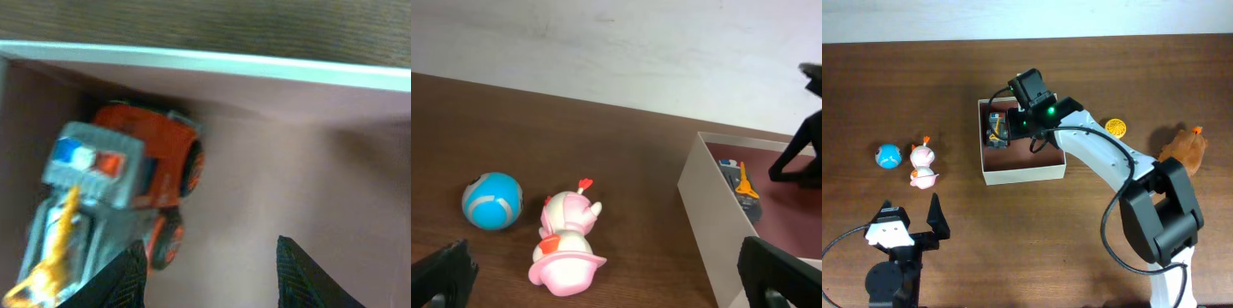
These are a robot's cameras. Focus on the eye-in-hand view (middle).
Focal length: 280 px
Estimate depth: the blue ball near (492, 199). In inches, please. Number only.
10.3
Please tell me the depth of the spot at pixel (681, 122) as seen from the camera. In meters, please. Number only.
0.612
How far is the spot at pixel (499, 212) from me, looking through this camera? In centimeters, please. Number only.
26.3
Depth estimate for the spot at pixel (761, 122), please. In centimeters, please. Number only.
64.4
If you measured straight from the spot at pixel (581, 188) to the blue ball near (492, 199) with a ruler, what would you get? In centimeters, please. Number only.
9.4
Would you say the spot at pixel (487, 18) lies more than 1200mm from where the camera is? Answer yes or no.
No
